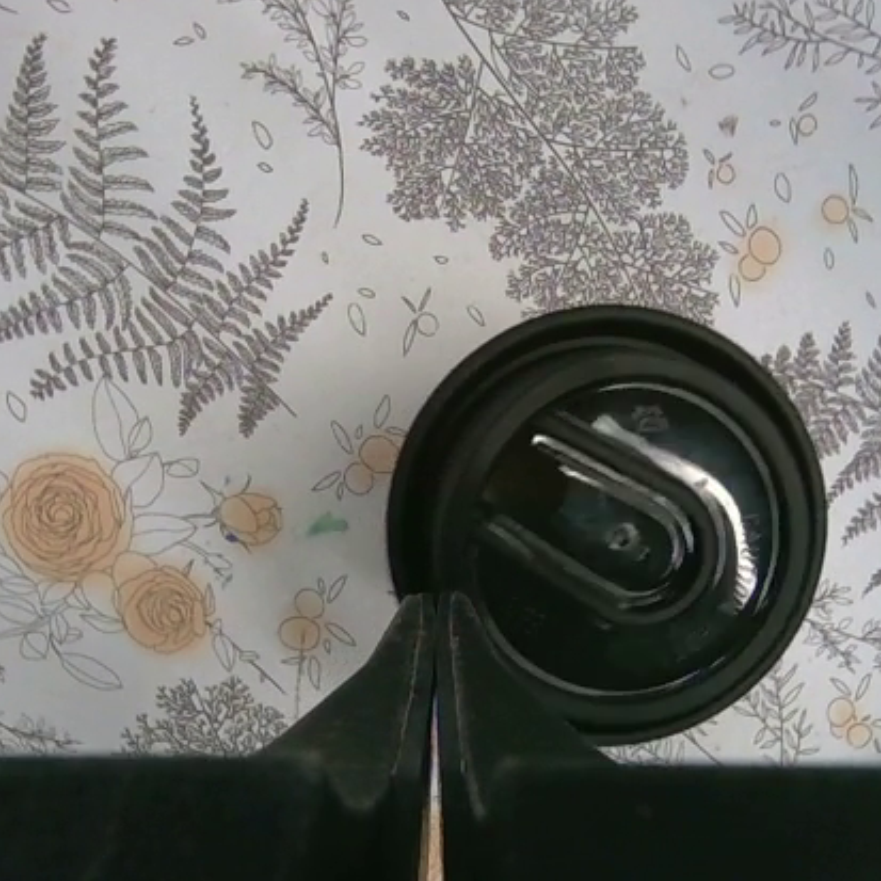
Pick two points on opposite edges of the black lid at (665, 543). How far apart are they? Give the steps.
Physical size: about 8.5 cm
Opposite edges: (448, 378), (791, 639)
Apparent size = sqrt((791 - 448)^2 + (639 - 378)^2) = 431 px
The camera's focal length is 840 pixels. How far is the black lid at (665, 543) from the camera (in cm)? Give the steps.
Depth = focal length * physical size / apparent size = 840 * 8.5 / 431 = 16.6 cm
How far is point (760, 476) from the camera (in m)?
0.16
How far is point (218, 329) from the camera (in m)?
0.25
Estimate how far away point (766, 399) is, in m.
0.16
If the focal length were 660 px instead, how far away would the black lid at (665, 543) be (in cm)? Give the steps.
Depth = focal length * physical size / apparent size = 660 * 8.5 / 431 = 13.0 cm
